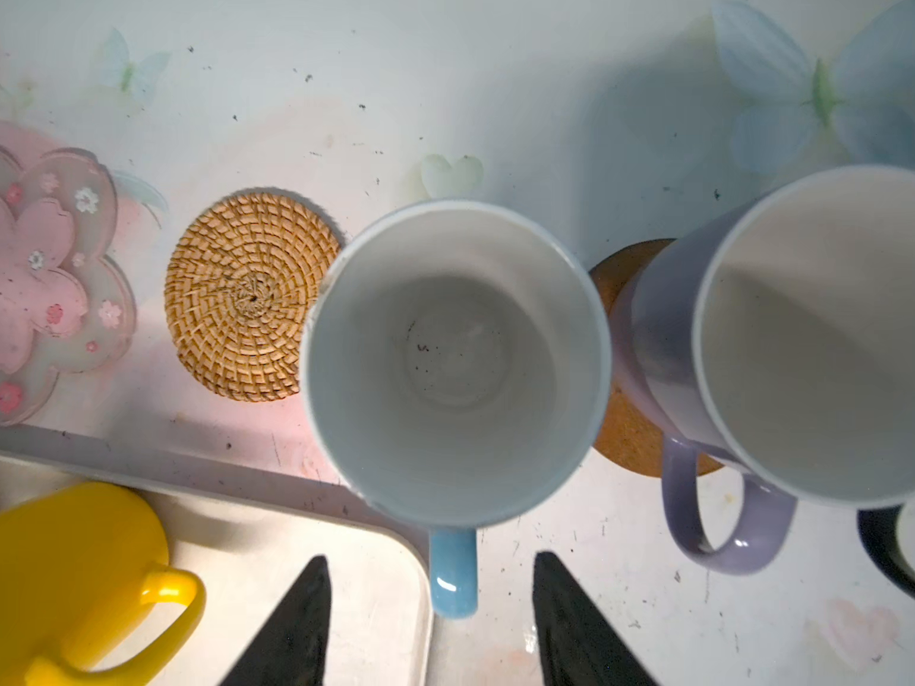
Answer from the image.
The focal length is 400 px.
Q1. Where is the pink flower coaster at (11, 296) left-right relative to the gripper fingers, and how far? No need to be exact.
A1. Best guess: 25 centimeters to the left.

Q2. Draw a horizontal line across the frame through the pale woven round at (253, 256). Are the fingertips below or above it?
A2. The fingertips appear below the pale woven round at (253, 256) in the frame.

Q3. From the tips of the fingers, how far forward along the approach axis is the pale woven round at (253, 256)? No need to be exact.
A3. 16 centimeters from the fingertips.

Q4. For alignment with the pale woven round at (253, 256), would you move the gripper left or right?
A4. Left, that's it.

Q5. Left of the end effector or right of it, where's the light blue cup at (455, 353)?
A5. Right.

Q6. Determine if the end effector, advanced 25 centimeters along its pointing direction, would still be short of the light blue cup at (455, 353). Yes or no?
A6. No.

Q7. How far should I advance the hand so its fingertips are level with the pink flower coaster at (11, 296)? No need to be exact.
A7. About 16 centimeters, forward only.

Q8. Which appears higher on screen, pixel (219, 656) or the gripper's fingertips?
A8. The gripper's fingertips are higher in the picture.

